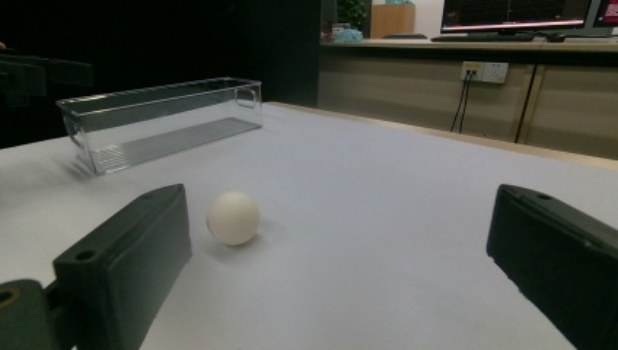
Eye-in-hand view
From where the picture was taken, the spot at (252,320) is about 180 mm away.
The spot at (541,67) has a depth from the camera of 1213 mm.
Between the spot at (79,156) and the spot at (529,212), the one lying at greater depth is the spot at (79,156).
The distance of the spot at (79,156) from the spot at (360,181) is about 338 mm.
